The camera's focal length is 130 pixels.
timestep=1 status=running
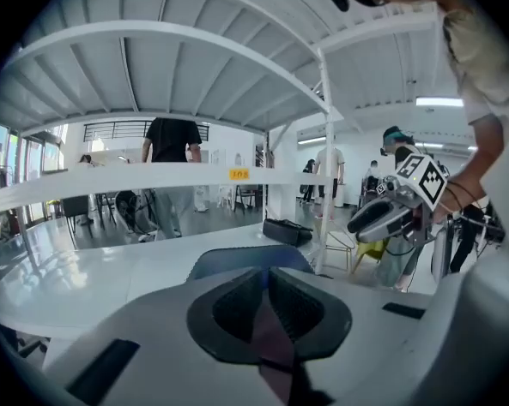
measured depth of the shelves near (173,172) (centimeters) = 24
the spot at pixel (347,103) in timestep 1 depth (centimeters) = 203
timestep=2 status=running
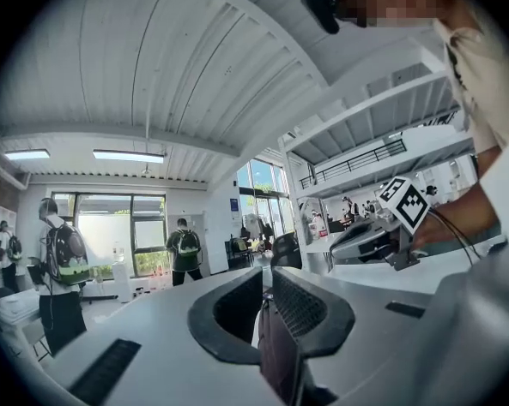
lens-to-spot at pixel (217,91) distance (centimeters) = 135
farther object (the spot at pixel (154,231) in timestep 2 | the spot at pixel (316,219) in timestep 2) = spot at pixel (154,231) in timestep 2
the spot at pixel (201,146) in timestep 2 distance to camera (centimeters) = 211
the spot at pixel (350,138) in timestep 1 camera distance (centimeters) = 337
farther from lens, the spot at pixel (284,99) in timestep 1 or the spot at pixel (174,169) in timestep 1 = spot at pixel (284,99) in timestep 1
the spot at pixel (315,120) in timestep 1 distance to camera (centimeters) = 321
